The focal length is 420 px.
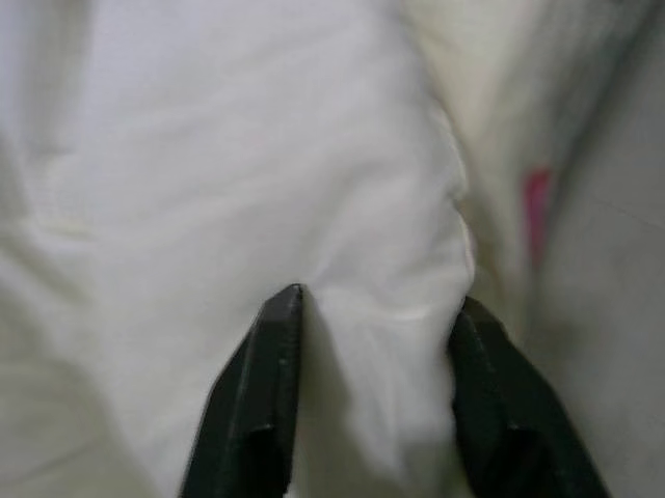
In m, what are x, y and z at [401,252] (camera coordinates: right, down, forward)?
(0.015, 0.002, 0.094)

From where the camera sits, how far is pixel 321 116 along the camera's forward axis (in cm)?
10.8

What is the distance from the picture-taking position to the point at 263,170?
0.363ft

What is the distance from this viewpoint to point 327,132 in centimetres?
10.6

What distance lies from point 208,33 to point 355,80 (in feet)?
0.147

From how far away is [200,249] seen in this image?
112mm

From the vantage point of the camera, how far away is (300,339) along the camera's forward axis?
0.104 m

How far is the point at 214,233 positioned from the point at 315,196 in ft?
0.095

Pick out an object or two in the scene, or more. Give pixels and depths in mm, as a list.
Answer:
- quilt (261,156): 111 mm

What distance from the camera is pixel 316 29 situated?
0.110 meters

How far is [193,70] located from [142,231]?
4.8cm

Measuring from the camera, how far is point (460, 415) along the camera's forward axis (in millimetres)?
82

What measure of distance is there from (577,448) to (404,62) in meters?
0.093

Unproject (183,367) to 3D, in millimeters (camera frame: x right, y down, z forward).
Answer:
(-39, 33, 111)

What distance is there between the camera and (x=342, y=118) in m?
0.105
